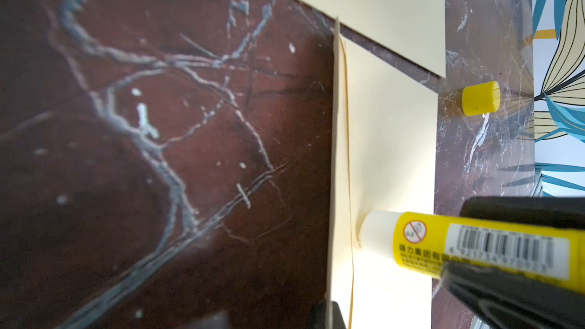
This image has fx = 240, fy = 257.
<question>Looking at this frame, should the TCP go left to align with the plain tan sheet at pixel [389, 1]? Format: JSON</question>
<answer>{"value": false}</answer>
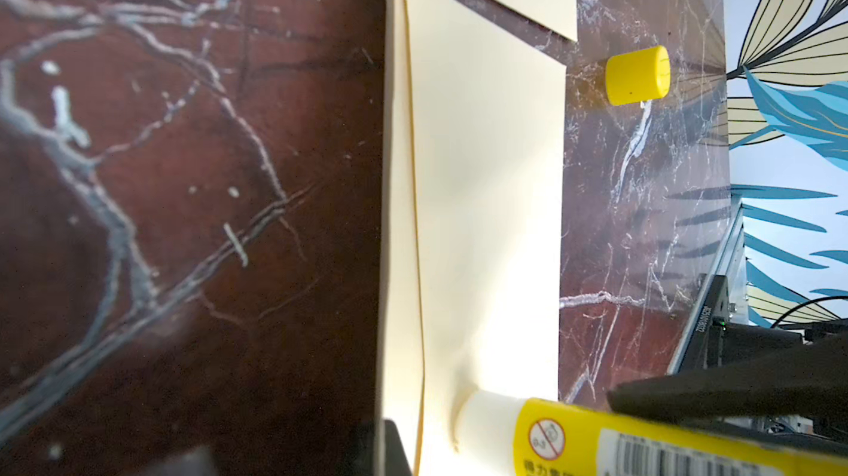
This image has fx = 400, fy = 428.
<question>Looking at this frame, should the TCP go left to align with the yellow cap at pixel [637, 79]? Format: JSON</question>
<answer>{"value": false}</answer>
